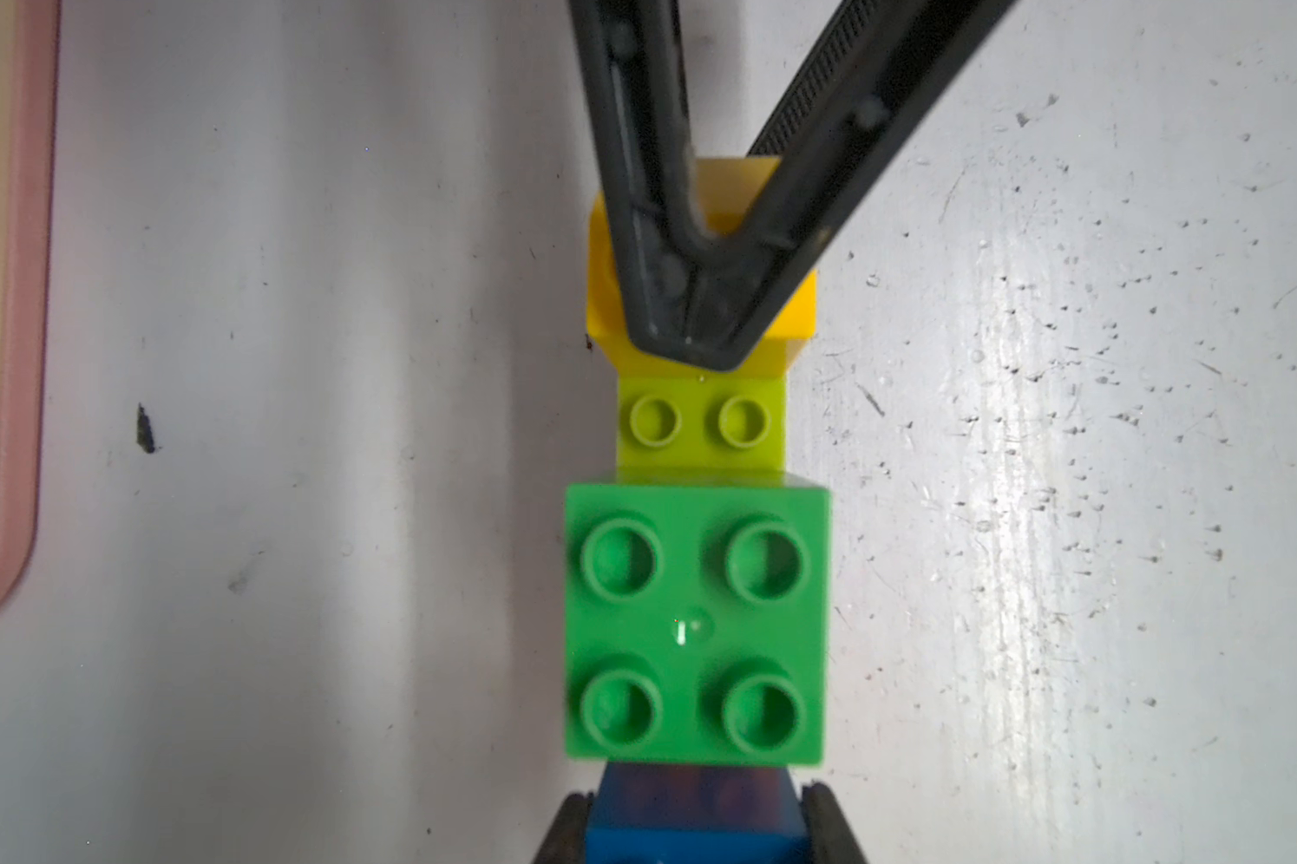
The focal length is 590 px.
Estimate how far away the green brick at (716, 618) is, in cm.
7.9
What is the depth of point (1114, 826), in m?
0.161
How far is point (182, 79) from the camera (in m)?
0.175
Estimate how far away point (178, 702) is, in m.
0.171
